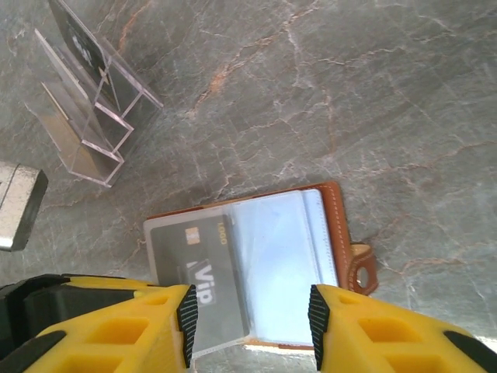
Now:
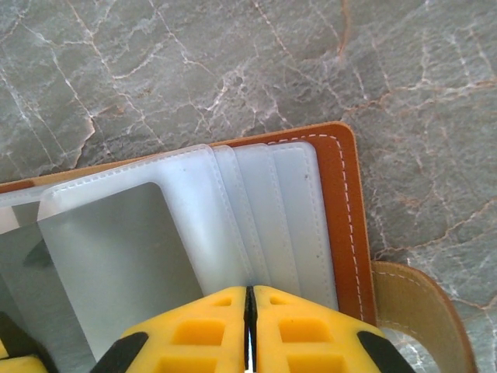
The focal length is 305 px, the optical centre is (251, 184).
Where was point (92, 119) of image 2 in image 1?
[228, 178]
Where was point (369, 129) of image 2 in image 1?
[342, 186]
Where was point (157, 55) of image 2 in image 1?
[258, 154]
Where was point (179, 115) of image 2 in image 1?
[265, 178]
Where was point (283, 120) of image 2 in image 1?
[308, 181]
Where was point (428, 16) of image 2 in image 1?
[362, 144]
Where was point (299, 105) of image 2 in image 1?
[314, 175]
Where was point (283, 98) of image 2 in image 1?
[308, 172]
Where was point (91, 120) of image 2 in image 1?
[227, 178]
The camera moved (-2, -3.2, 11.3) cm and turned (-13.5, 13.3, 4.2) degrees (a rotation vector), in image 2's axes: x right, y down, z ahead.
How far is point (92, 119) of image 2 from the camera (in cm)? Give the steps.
Match in image 1: (228, 178)
Lens distortion: small
Without the rotation = (228, 178) rotated by (13.5, -13.3, -4.2) degrees = (149, 107)
Disparity in x = 149 − 92 = 57 px
Pixels from centre = 149 − 251 = -102 px
Depth = (focal length × move right − pixels from centre × move ahead) ÷ disparity = (305 × (-2) − (-102) × 11.3) ÷ 57 = (-610 − (-1152.6)) ÷ 57 = 542.6 ÷ 57 = 9.5 cm
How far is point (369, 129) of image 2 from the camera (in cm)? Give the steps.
Match in image 1: (342, 186)
Lens distortion: small
Without the rotation = (342, 186) rotated by (13.5, -13.3, -4.2) degrees = (267, 110)
Disparity in x = 267 − 369 = -102 px
Pixels from centre = 267 − 251 = 16 px
Depth = (focal length × move right − pixels from centre × move ahead) ÷ disparity = (305 × (-2) − 16 × 11.3) ÷ (-102) = (-610 − 180.8) ÷ (-102) = -790.8 ÷ (-102) = 7.8 cm
